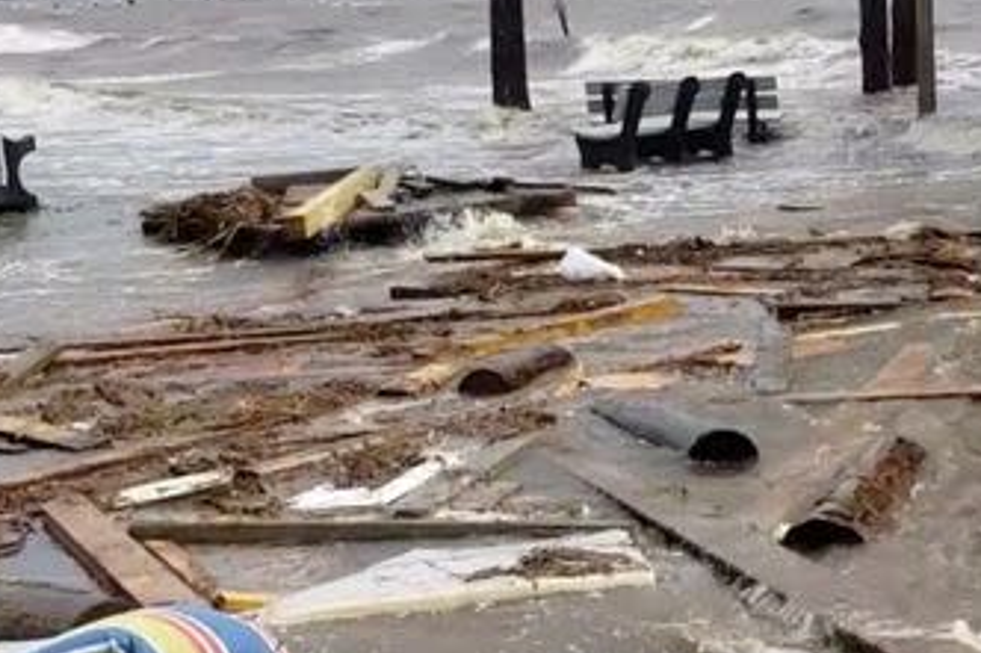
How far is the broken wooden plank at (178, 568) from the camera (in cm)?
759.4
